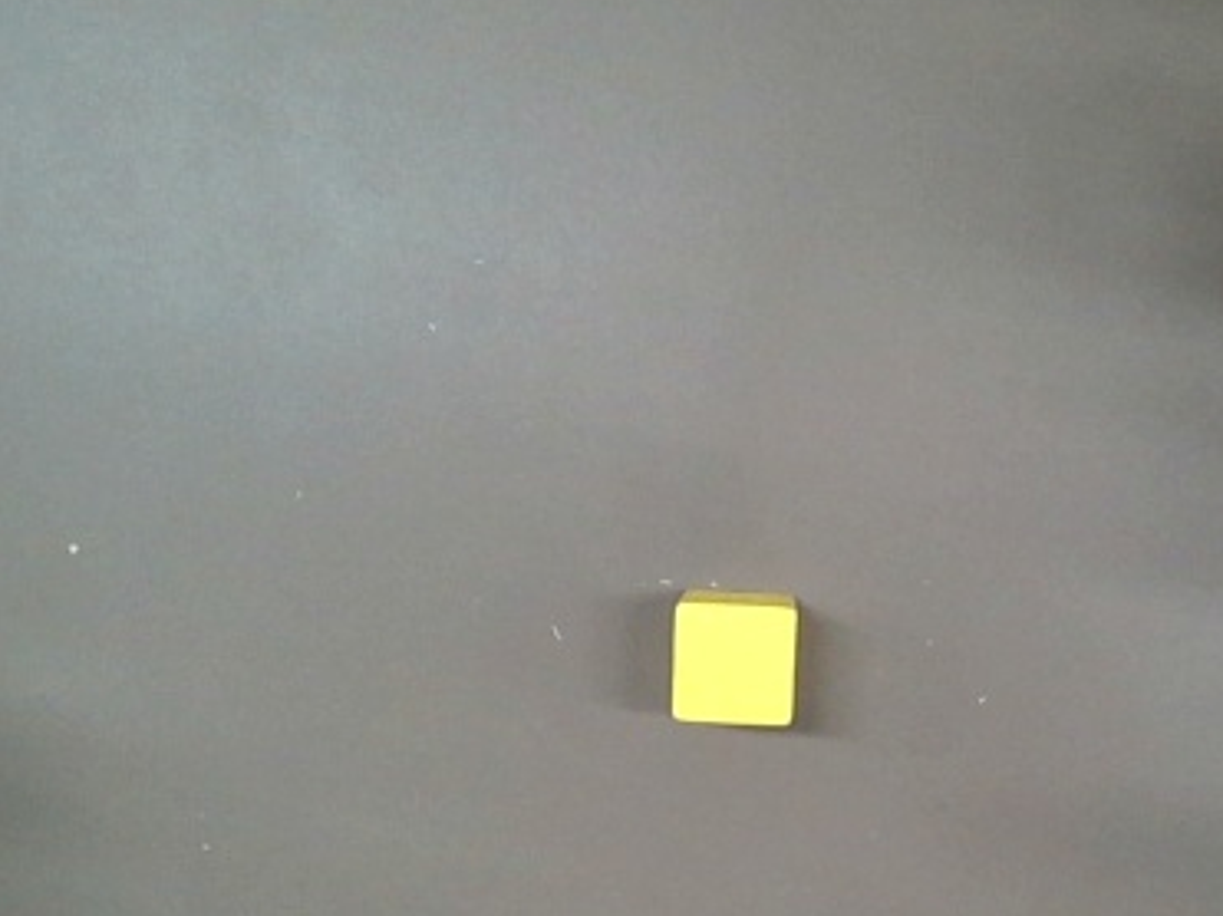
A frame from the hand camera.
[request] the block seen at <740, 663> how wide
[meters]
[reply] 0.051 m.
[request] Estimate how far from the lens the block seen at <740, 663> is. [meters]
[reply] 0.527 m.
